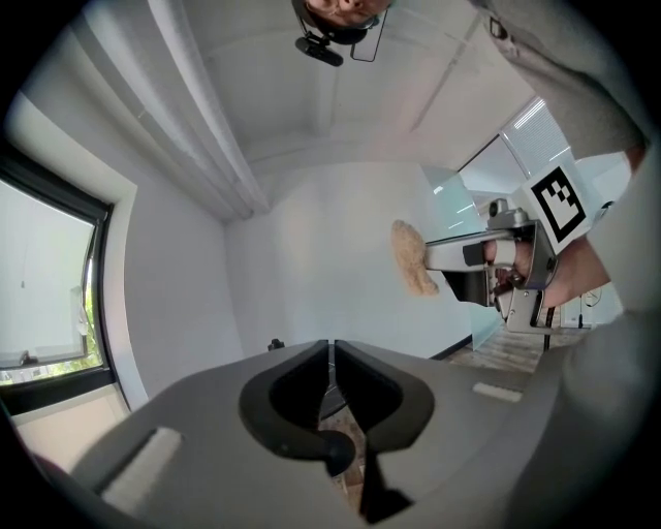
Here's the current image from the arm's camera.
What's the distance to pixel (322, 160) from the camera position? It's 154.0 centimetres away.
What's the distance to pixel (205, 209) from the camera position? It's 104.7 centimetres away.
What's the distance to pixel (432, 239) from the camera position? It's 145.2 centimetres away.
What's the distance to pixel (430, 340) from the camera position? It's 131.0 centimetres away.
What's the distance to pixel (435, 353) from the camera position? It's 129.2 centimetres away.
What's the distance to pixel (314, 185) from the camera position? It's 146.6 centimetres away.
